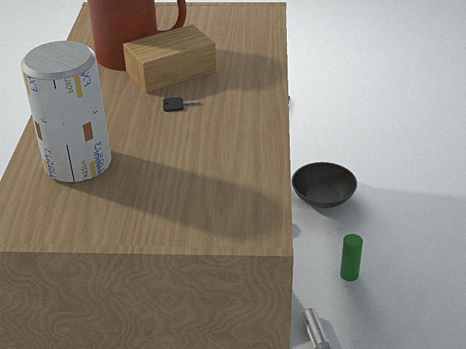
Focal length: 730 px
How far off is the bowl @ 324,184 from whoever took this picture? Round it.
Answer: 117 centimetres.
How do the surface at 448,18 and the can @ 67,110 compare, which is closer to the camera?
Answer: That's the can @ 67,110.
The block @ 170,58 is how far from the camera? Round it.
Answer: That's 82 centimetres.
